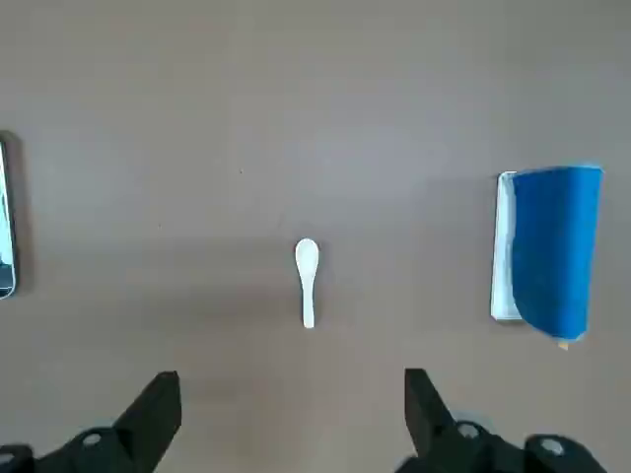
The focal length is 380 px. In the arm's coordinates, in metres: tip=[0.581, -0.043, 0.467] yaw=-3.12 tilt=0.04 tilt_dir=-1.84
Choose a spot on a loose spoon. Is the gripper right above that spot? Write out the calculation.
Loose spoon: at (307, 280)
Spot straight below the gripper: (309, 250)
Offset right in the image ≈ -0.004 m
Offset up in the image ≈ -0.048 m
Image right, in the arm's axes = (cos(yaw), sin(yaw)) = (cos(-3.12), sin(-3.12)) = (-1.000, -0.022)
Image up, in the arm's axes = (-sin(yaw), cos(yaw)) = (0.022, -1.000)
Move = offset right × image right + offset up × image up = -0.004 × (-1.000, -0.022) + (-0.048) × (0.022, -1.000) = (0.003, 0.048) m
New position = tip + move = (0.581, -0.043) + (0.003, 0.048) = (0.584, 0.005) m
Length of the move = √(0.003² + 0.048²) = 0.048 m
Lined up (within 0.02 m)? 0.048 ≥ 0.02, so no
